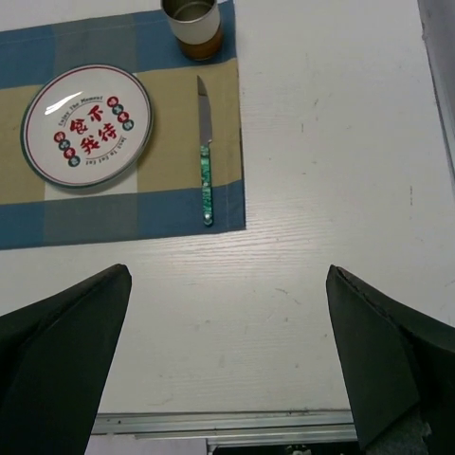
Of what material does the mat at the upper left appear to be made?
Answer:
The mat appears to be made of woven fabric.
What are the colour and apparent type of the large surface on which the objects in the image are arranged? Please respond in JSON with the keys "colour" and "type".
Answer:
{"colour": "white", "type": "tabletop"}
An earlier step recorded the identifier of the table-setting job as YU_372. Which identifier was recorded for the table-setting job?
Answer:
The identifier YU_372.
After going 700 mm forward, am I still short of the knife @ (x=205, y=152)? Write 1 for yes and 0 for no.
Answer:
0
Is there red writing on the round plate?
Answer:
Yes, the round plate bears red writing.
